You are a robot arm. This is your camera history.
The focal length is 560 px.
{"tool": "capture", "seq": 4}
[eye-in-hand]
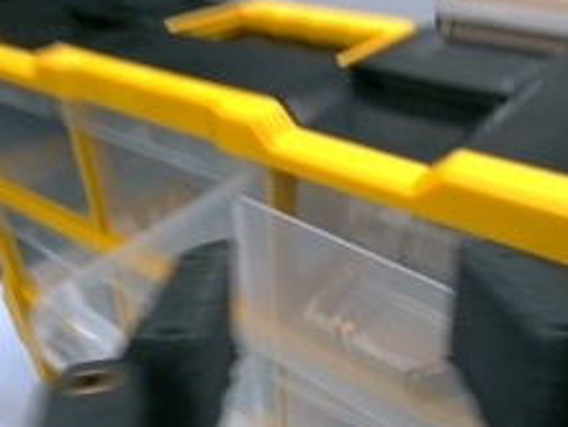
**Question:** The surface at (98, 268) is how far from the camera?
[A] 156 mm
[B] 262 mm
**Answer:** [A] 156 mm

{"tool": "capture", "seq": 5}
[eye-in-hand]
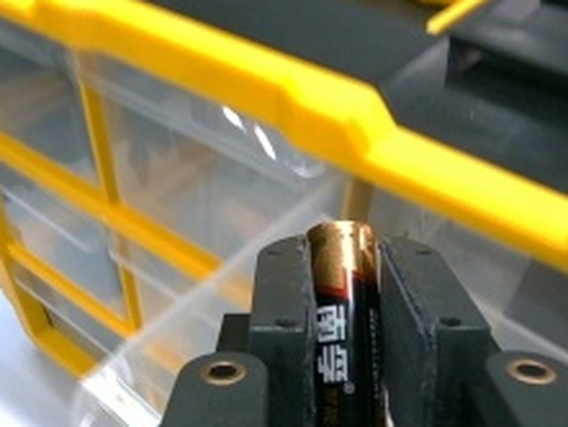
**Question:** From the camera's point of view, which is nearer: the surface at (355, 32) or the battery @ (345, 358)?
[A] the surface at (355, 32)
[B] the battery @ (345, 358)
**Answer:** [B] the battery @ (345, 358)

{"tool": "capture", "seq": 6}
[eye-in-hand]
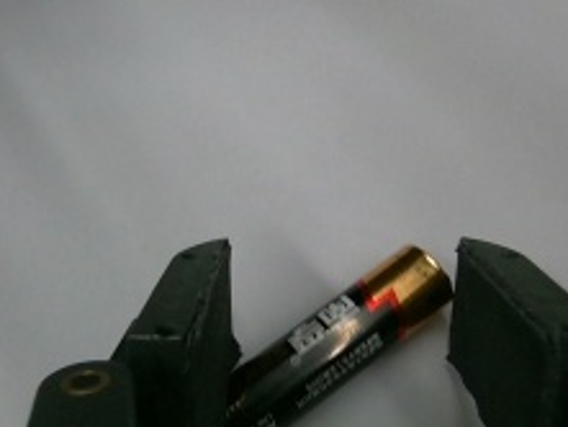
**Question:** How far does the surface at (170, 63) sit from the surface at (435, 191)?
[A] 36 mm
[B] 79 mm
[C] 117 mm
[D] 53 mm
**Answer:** [B] 79 mm

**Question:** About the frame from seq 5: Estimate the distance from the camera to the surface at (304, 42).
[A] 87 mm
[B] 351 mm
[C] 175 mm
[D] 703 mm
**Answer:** [C] 175 mm

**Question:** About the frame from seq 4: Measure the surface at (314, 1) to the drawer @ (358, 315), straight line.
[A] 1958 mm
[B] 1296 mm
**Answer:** [B] 1296 mm

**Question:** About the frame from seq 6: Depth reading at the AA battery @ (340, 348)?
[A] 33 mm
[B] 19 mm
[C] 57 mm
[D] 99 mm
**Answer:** [D] 99 mm

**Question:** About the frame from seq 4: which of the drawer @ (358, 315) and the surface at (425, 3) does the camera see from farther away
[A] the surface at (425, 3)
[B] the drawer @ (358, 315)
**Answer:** [A] the surface at (425, 3)

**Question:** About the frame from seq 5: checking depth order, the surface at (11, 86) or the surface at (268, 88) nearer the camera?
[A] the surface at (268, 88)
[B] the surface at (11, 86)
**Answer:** [A] the surface at (268, 88)

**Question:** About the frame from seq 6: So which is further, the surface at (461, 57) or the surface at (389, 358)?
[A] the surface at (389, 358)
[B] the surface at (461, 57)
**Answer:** [B] the surface at (461, 57)

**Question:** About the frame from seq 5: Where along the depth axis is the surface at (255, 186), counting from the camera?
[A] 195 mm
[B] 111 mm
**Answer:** [A] 195 mm

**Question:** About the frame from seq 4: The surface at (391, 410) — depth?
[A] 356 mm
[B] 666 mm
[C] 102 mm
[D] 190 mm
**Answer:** [D] 190 mm

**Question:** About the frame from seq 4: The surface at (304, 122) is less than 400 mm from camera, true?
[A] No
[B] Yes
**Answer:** [B] Yes

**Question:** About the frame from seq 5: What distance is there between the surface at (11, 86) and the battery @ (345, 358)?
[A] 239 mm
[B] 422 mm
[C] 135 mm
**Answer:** [A] 239 mm

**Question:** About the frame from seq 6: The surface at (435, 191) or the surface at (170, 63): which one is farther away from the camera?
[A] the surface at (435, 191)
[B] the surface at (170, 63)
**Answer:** [B] the surface at (170, 63)

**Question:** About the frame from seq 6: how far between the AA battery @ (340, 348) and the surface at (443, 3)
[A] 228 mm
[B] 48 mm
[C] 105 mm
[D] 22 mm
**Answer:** [C] 105 mm

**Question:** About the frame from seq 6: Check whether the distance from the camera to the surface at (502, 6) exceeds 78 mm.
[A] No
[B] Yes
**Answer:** [B] Yes

